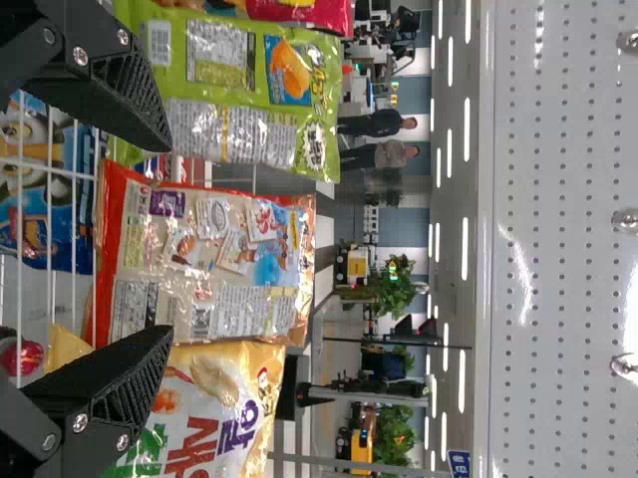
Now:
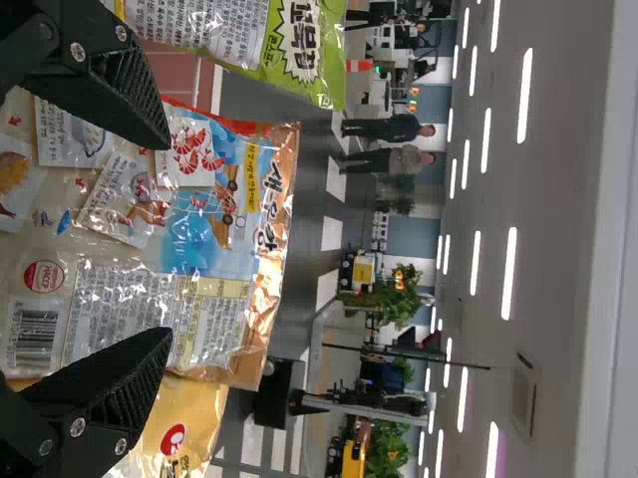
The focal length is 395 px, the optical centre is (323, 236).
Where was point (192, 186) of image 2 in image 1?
[266, 240]
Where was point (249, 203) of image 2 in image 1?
[294, 244]
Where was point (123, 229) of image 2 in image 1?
[236, 265]
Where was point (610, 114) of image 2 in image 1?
[481, 185]
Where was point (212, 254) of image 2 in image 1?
[278, 274]
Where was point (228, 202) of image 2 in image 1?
[284, 245]
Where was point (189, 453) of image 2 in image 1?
[271, 383]
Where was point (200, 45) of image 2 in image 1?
[262, 162]
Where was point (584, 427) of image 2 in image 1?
[478, 349]
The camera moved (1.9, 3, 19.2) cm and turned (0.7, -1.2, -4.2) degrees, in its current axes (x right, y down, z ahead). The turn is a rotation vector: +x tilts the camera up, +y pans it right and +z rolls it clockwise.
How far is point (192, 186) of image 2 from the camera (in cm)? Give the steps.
Same point in image 1: (266, 240)
Lens distortion: small
Corrected for the turn = (266, 240) rotated by (-0.7, 1.2, 4.2) degrees = (274, 241)
Parallax in x = 274 - 192 = 82 px
Pixels from centre = 274 - 323 = -49 px
Depth = (focal length × move right - pixels from centre × move ahead) / parallax = (395 × 1.9 - (-49) × 19.2) / 82 = (750.5 - (-940.8)) / 82 = 1691.3 / 82 = 20.6 cm
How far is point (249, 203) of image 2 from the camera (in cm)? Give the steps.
Same point in image 1: (294, 244)
Lens distortion: small
Corrected for the turn = (294, 244) rotated by (-0.7, 1.2, 4.2) degrees = (302, 247)
Parallax in x = 302 - 249 = 53 px
Pixels from centre = 302 - 323 = -21 px
Depth = (focal length × move right - pixels from centre × move ahead) / parallax = (395 × 1.9 - (-21) × 19.2) / 53 = (750.5 - (-403.2)) / 53 = 1153.7 / 53 = 21.8 cm
